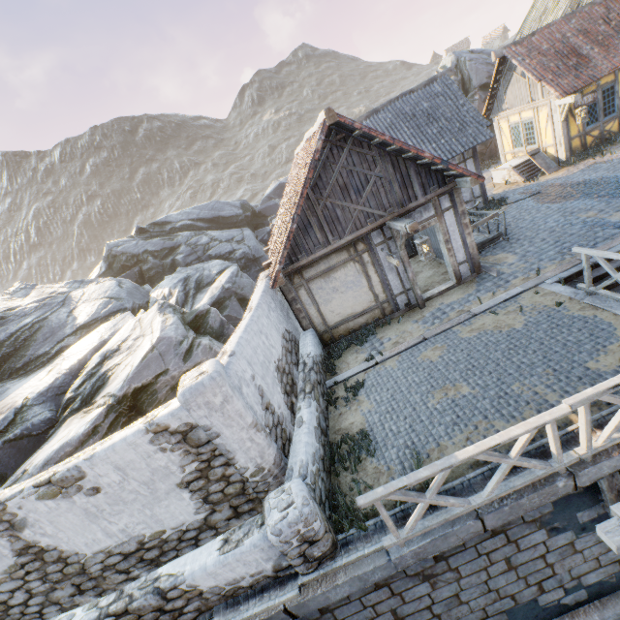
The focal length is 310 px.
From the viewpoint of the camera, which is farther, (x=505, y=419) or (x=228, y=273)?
(x=228, y=273)

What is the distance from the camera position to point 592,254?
644 cm

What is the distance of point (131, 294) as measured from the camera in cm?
1733

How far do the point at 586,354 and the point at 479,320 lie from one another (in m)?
2.42

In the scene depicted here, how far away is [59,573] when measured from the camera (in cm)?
549

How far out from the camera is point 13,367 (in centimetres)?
1340

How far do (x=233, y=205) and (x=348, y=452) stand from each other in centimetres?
2658

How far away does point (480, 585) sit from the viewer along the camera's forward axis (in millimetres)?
5000

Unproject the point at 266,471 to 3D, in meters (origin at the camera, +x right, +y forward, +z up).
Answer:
(-0.74, 5.29, -2.75)

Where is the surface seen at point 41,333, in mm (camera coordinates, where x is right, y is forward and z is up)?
(-12947, 14930, -1143)

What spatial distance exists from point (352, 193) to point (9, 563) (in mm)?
10134

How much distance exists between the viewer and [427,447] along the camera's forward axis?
5.68 metres

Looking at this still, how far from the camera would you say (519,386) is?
5.89 m

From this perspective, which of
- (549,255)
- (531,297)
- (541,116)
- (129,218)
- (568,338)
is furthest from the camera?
(129,218)

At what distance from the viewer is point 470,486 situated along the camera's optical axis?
4.77 metres

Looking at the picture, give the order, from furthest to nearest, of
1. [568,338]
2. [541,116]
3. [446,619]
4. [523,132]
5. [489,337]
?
[523,132] > [541,116] > [489,337] > [568,338] > [446,619]

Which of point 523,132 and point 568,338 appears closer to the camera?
point 568,338

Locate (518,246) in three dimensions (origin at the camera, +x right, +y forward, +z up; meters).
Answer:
(6.93, 10.29, 2.11)

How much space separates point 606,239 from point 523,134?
35.5 feet

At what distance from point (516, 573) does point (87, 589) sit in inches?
296

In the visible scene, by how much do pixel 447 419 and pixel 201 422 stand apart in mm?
4486

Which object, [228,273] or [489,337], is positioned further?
[228,273]

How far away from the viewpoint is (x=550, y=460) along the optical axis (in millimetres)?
4422
